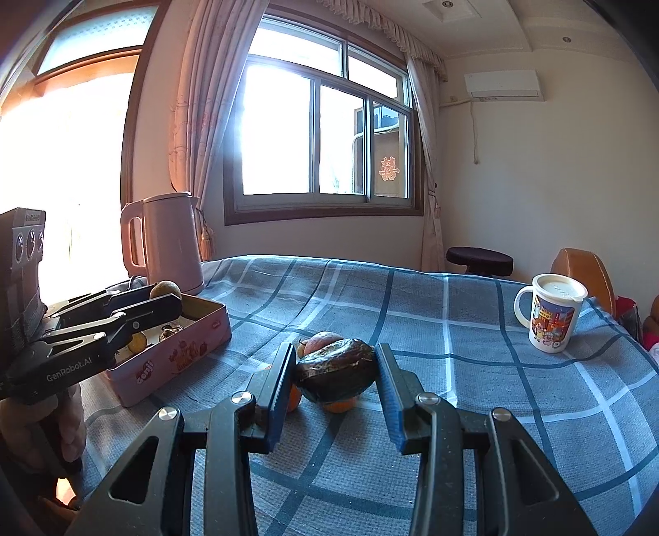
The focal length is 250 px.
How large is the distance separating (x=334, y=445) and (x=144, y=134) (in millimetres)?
1360

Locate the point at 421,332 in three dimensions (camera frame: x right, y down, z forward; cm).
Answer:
(13.3, 7.1, 35.5)

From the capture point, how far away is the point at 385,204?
201.2 cm

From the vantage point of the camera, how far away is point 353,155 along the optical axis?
1.758m

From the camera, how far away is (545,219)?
1578mm

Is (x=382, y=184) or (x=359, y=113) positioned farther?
(x=382, y=184)

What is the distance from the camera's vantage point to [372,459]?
0.160 metres

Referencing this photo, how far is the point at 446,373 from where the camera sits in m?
0.252

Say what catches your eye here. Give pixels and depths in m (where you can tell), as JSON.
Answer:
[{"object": "dark wrinkled fruit", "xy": [336, 371], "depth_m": 0.097}, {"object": "table", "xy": [452, 313], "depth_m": 0.384}, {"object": "pink tin", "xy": [173, 356], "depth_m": 0.243}, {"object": "reddish fruit", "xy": [323, 339]}, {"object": "pink kettle", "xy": [165, 243], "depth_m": 0.442}, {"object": "lidded printed mug", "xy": [551, 313]}]

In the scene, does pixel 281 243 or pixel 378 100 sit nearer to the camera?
pixel 281 243

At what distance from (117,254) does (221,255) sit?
57.6 cm

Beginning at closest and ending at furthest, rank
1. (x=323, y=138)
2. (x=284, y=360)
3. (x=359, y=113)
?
(x=284, y=360), (x=323, y=138), (x=359, y=113)

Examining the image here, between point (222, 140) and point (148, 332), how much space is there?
40.40 inches

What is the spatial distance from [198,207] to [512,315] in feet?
3.909

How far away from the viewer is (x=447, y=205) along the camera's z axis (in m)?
2.322

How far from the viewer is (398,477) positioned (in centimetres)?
14.2

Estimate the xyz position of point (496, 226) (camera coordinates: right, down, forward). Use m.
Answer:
(1.544, -0.545, 1.979)

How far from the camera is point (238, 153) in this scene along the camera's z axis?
3.718 feet
